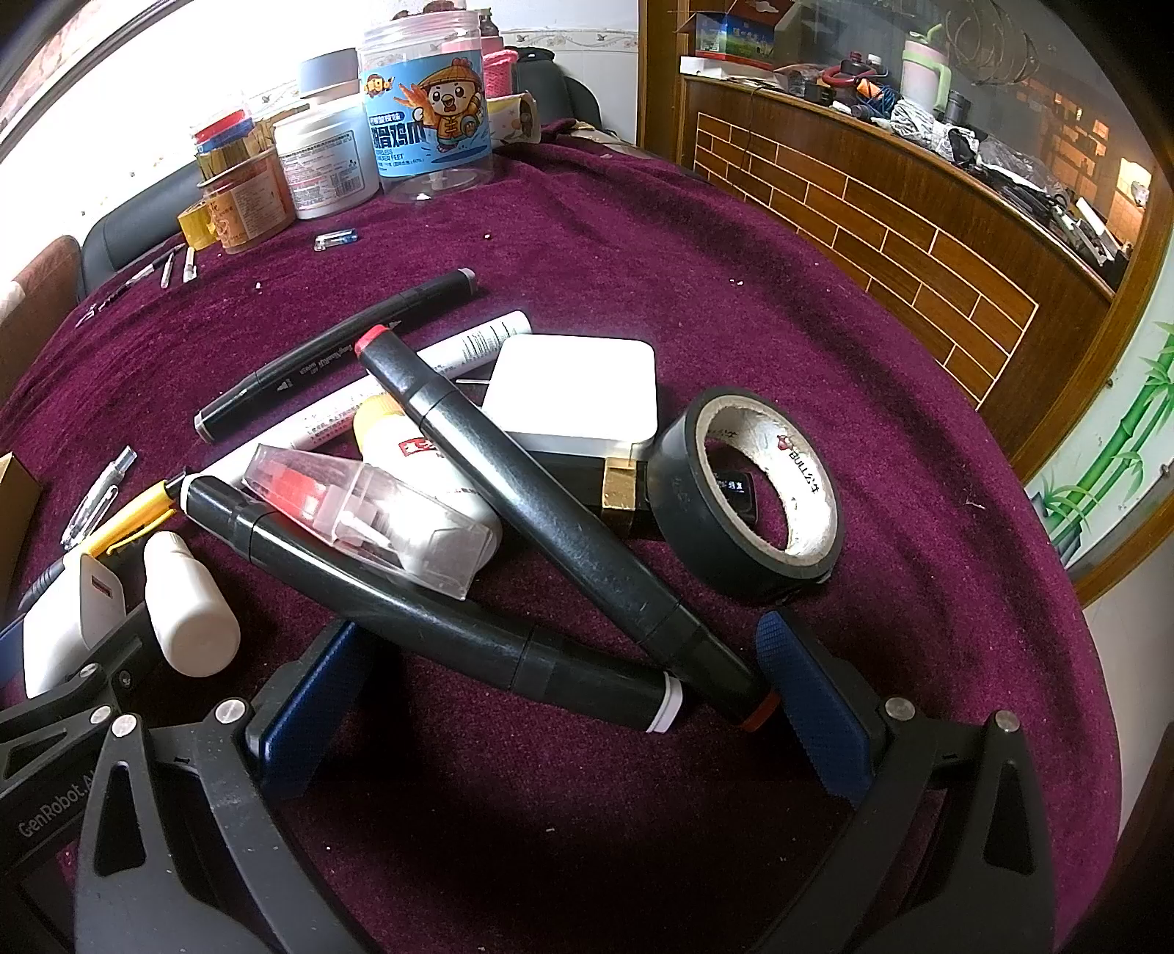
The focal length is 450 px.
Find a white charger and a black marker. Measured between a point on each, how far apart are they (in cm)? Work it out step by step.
White charger: at (560, 392), depth ≈ 12.6 cm
Black marker: at (258, 392), depth ≈ 15.3 cm
Difference across the image ≈ 12.5 cm
Depth difference = 15.3 − 12.6 = 2.7 cm
Total distance = √(difference across the image² + depth difference²) = √(12.5² + 2.7²) = 12.8 cm
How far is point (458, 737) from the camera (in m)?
0.093
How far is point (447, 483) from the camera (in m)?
0.105
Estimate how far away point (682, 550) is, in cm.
10.2
